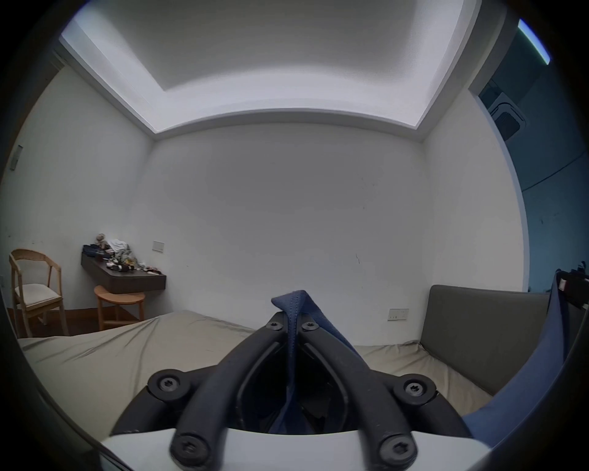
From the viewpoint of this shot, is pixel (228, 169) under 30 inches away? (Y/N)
N

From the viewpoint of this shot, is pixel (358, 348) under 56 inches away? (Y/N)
Y

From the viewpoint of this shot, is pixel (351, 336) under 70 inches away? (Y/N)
Y

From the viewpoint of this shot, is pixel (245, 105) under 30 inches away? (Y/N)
N

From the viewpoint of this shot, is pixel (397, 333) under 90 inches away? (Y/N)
Y

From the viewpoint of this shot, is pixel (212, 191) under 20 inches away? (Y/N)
N

